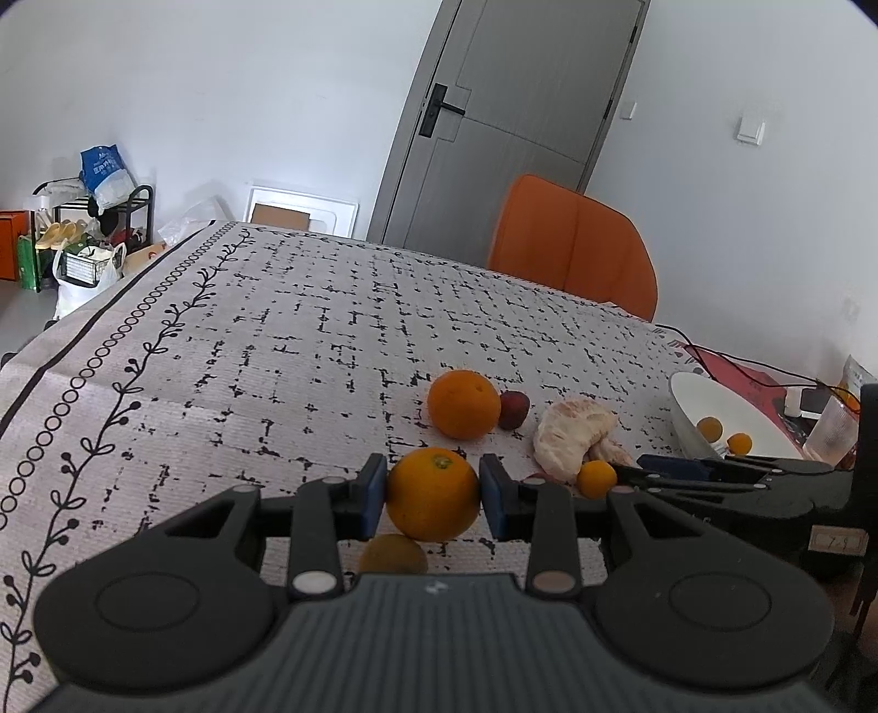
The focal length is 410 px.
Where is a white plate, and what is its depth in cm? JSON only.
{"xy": [696, 397], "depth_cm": 36.2}
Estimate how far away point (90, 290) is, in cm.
108.0
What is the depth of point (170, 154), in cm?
128.1
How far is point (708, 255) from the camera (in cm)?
101.3
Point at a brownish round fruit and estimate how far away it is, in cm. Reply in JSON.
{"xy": [388, 553], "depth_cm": 13.7}
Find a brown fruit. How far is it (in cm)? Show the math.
Location: (513, 402)
Endpoints: (513, 429), (515, 391)
Size in the image = √((515 − 513)² + (429 − 391)²) = 38 px
Actual size ≈ 2.5 cm
Depth = focal length × actual size ÷ size in the image = 410 × 2.5 ÷ 38 = 27.0 cm
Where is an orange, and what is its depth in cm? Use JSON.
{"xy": [431, 486], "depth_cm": 12.6}
